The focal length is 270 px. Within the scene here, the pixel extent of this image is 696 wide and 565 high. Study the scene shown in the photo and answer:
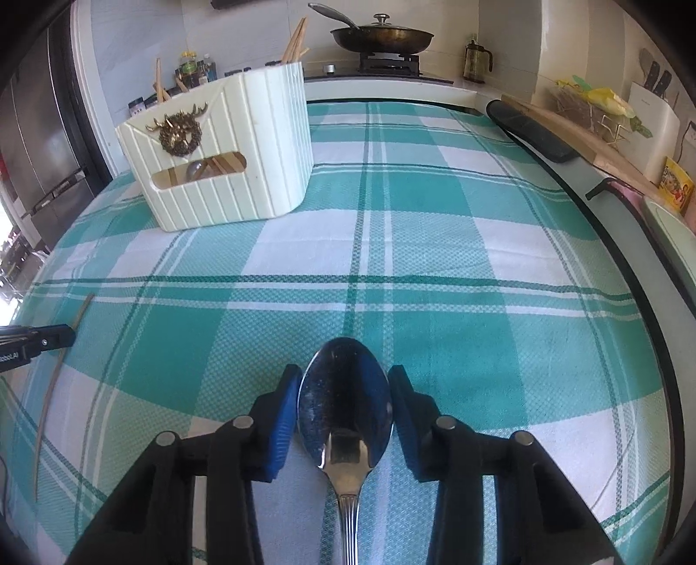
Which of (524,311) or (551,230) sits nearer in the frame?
(524,311)

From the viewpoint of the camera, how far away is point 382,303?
0.515 ft

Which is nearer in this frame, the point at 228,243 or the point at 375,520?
the point at 375,520

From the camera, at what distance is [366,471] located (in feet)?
0.28

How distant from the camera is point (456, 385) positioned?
123mm

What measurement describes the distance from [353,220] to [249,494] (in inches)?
7.69

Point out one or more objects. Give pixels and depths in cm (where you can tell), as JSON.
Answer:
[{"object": "cream ribbed utensil holder", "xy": [244, 173], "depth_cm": 17.8}, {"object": "shiny metal spoon", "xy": [345, 391], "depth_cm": 10.5}, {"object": "lidded pan", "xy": [380, 37]}, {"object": "dark fridge", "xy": [38, 152]}, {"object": "knife block", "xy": [652, 117]}, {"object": "black bar", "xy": [531, 131], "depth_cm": 27.6}]

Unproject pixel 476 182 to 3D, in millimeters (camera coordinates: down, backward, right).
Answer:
(-128, -242, 144)

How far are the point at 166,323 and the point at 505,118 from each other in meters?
0.56

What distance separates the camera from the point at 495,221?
20.1cm

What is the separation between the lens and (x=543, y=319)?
14.0 centimetres

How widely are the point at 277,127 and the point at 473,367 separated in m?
0.20

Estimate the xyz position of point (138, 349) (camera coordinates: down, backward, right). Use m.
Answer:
(0.034, -0.144, -0.143)

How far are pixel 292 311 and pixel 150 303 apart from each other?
121mm

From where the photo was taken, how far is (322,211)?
21.7cm

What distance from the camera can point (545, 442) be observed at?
0.10 meters

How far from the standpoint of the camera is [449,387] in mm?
123

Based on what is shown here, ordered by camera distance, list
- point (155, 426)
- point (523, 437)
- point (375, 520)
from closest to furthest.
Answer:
point (523, 437) → point (375, 520) → point (155, 426)
